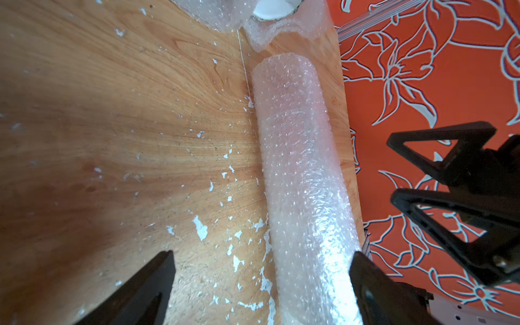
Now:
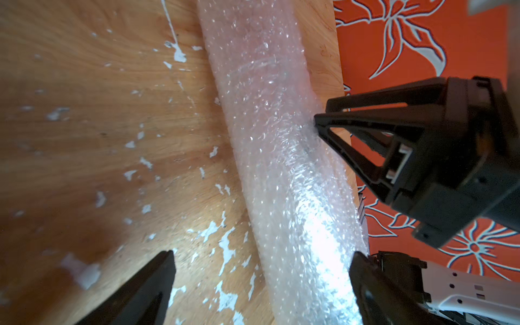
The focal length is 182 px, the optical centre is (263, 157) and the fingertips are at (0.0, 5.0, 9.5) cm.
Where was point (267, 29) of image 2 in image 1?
[299, 90]
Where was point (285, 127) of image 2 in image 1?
[305, 159]
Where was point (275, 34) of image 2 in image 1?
[304, 94]
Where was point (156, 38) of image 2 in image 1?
[241, 93]
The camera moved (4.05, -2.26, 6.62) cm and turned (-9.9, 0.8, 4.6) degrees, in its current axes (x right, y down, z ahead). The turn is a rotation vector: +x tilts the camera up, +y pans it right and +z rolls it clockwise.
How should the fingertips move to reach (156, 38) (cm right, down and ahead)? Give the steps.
In image 1: (241, 93)
Lens distortion: small
Without the rotation = (241, 93) rotated by (9.9, -0.8, -4.6) degrees = (230, 57)
Parallax in x = 230 − 156 = 74 px
Pixels from centre = 230 − 263 = -33 px
Depth = (focal length × move right − pixels from centre × move ahead) ÷ parallax = (182 × 4.05 − (-33) × 6.62) ÷ 74 = (737.1 − (-218.46)) ÷ 74 = 955.56 ÷ 74 = 12.9 cm
Right of the camera ≈ -7.6 cm
Down from the camera ≈ -7.9 cm
From the fingertips = (right, down, depth) − fingertips = (-7.6, -7.9, 12.9) − (0.0, 5.0, 9.5) = (-7.6, -12.9, 3.4) cm
Between the fingers? no
